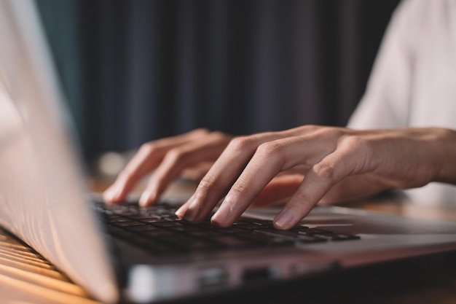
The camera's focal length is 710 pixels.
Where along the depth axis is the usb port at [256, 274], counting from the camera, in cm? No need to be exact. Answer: 30 centimeters, roughly.
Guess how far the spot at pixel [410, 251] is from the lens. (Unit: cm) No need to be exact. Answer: Roughly 35 centimeters.
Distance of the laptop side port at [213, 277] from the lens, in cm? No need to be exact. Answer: Estimated at 29 centimeters.
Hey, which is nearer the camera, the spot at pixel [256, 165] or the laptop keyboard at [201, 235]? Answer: The closer one is the laptop keyboard at [201, 235].
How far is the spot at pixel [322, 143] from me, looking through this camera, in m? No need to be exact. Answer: Estimated at 0.47 meters.
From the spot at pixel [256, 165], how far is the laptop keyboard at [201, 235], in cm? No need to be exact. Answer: About 8 centimeters.
